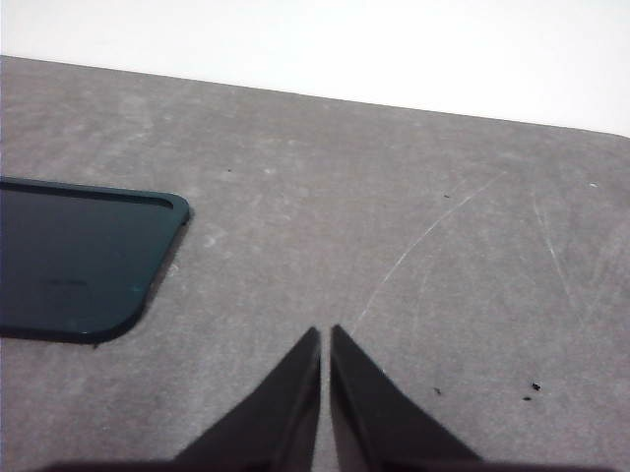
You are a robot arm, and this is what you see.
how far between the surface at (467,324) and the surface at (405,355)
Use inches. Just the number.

2.3

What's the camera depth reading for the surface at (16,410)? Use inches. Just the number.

8.4

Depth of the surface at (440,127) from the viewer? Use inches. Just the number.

24.8

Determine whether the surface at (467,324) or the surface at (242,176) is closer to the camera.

surface at (467,324)

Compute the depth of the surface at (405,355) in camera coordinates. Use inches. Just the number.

10.7

